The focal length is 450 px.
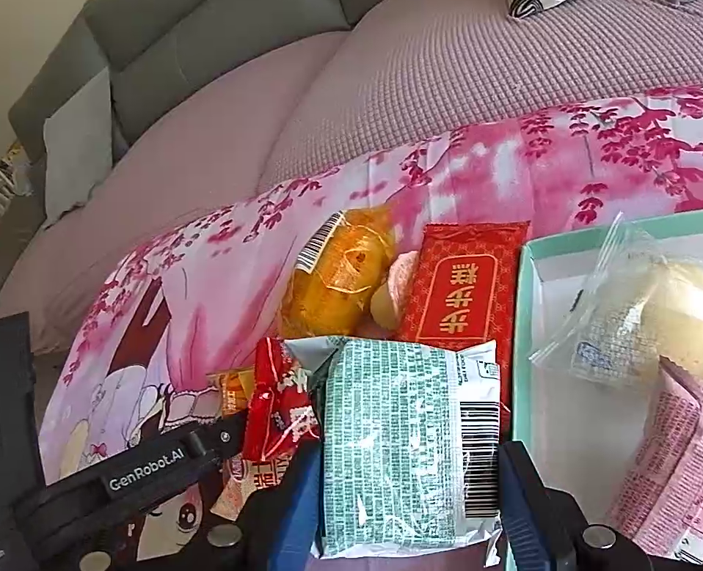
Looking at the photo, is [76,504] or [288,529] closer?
[288,529]

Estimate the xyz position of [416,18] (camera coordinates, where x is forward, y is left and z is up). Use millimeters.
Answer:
(541, -77, 371)

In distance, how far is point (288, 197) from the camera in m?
0.408

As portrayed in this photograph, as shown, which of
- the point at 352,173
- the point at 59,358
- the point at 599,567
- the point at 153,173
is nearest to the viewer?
the point at 599,567

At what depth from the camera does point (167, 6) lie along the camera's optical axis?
92.5 cm

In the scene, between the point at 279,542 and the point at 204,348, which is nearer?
the point at 279,542

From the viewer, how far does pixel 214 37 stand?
2.992ft

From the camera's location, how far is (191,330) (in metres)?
0.361

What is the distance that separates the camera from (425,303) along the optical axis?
0.213 m

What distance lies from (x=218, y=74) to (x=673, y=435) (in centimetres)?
108.6

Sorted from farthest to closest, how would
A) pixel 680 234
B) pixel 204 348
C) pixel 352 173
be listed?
1. pixel 352 173
2. pixel 204 348
3. pixel 680 234

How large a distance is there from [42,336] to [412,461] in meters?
1.280

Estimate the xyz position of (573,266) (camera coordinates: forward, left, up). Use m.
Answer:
(0.207, -0.111, 0.011)

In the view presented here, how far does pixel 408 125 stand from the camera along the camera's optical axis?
1.323ft

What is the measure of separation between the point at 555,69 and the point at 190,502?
443 millimetres

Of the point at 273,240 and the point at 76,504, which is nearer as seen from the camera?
the point at 76,504

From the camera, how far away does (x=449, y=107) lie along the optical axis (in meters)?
0.382

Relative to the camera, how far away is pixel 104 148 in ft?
3.742

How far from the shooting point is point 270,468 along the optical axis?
0.648ft

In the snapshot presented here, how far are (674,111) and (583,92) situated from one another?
9.0cm

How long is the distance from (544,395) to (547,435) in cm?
1.9

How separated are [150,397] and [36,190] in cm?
177.3

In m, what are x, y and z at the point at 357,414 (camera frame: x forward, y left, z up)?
(0.113, -0.001, -0.033)
